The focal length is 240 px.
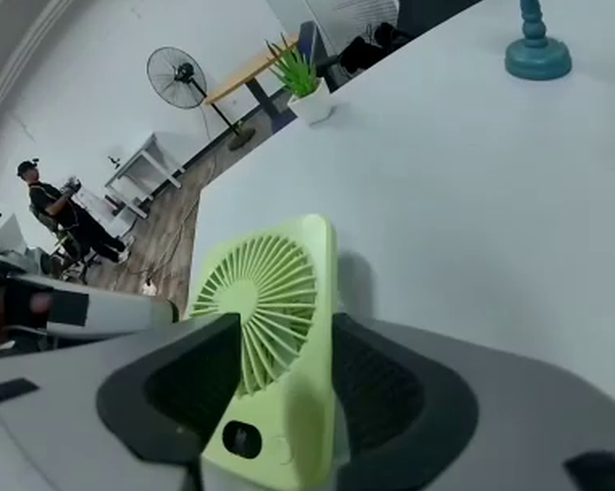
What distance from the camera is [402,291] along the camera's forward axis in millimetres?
153

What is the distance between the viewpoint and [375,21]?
1028mm

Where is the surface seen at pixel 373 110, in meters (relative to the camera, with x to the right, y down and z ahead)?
(0.087, -0.167, 0.274)

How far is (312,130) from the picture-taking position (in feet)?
1.077

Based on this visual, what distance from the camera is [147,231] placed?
2670 mm

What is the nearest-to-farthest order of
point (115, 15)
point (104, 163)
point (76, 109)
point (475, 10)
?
point (475, 10) < point (115, 15) < point (76, 109) < point (104, 163)

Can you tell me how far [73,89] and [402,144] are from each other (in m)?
4.020

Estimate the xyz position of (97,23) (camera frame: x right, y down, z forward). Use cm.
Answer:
(-252.1, -254.8, 152.8)

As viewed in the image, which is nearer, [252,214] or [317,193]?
[317,193]

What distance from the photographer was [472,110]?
19.0 cm

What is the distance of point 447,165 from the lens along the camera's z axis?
0.179 m

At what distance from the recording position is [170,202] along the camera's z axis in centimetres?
281.7

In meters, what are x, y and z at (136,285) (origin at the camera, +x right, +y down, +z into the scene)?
(-1.632, 0.445, 2.072)

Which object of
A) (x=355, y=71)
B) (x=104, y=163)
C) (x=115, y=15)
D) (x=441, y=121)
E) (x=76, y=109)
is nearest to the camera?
(x=441, y=121)

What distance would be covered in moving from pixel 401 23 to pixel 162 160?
3.413 metres

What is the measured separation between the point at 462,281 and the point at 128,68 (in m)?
3.691

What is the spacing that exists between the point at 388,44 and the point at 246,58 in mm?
2725

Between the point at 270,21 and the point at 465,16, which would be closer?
the point at 465,16

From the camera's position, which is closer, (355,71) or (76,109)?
(355,71)

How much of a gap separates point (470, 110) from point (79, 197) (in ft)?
14.540

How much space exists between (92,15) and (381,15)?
11.033 ft

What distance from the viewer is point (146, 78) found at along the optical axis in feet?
7.238

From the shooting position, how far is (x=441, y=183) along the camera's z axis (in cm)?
17.5
